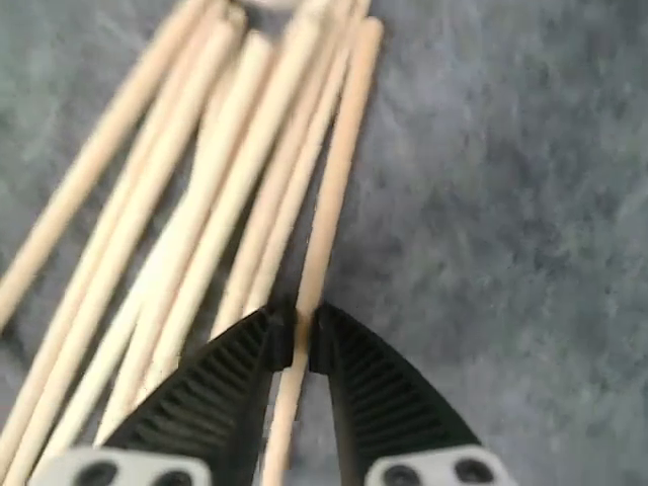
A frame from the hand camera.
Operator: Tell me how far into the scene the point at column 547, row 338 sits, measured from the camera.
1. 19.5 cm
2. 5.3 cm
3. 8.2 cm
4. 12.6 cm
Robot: 4.
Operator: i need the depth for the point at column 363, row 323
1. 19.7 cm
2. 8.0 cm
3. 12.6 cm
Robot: 3.
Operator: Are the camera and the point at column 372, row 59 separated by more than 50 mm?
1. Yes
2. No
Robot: 1.
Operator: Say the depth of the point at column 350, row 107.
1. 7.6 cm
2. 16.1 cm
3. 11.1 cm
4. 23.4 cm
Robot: 3.
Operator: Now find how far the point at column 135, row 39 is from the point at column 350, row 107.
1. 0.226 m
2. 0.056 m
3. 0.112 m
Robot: 2.
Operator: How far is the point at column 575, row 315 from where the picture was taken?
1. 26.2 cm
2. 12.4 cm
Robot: 2.
